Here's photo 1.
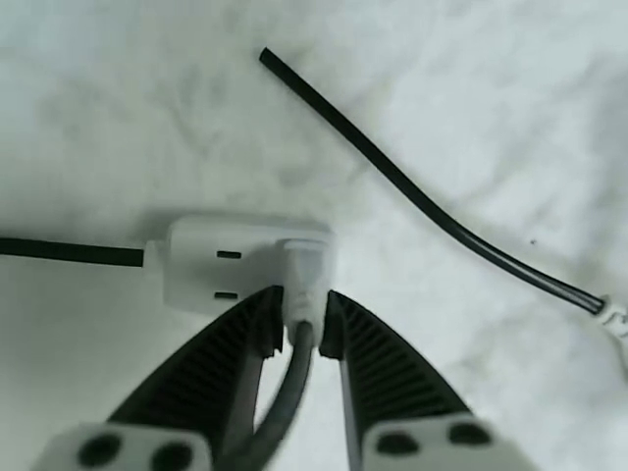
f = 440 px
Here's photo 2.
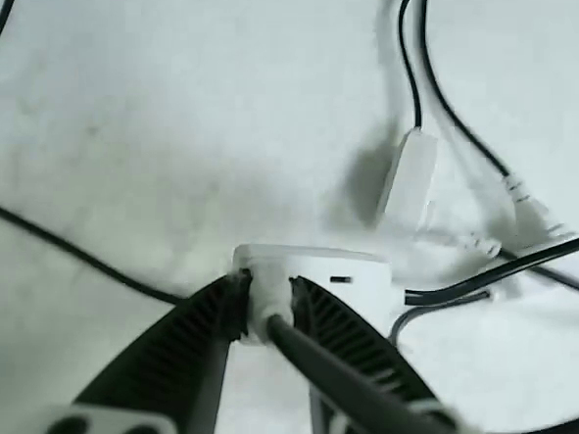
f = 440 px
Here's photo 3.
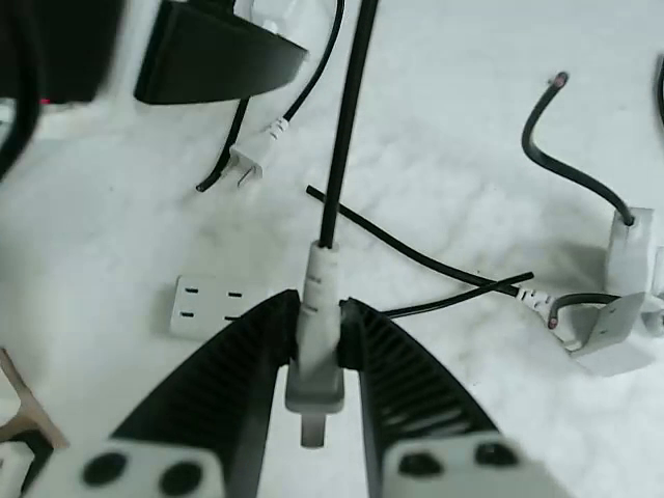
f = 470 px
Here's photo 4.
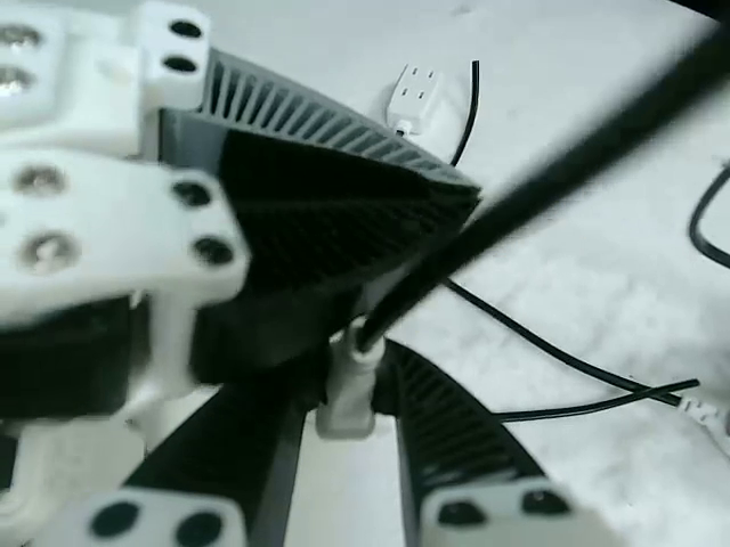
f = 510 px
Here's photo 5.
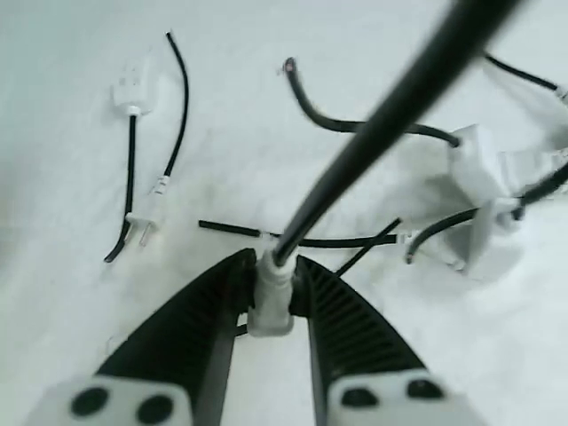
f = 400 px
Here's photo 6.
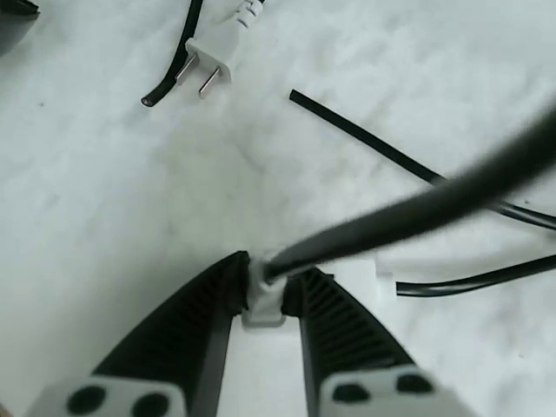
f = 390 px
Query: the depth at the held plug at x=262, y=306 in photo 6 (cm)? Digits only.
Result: 12.5
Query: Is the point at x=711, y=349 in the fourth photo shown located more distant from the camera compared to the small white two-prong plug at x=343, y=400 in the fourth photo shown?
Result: Yes.
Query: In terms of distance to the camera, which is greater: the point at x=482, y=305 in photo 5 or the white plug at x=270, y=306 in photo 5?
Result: point at x=482, y=305 in photo 5
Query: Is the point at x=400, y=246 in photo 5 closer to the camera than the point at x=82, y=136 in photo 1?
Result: No.
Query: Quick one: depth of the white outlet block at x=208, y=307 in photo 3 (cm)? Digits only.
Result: 24.9
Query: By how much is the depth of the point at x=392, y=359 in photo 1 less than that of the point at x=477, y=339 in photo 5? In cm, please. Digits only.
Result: 11.4
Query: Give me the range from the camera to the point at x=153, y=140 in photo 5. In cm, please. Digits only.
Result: 31.5
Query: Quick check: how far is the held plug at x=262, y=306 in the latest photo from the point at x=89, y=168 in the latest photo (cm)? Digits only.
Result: 10.1
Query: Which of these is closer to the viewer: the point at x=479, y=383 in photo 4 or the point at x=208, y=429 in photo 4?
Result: point at x=208, y=429 in photo 4
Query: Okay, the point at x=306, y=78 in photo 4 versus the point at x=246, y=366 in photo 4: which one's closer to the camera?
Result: point at x=246, y=366 in photo 4
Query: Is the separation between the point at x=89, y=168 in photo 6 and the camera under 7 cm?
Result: No.
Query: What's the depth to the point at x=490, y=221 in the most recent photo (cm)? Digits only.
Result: 15.5
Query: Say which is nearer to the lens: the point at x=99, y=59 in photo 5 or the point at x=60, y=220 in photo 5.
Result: point at x=60, y=220 in photo 5
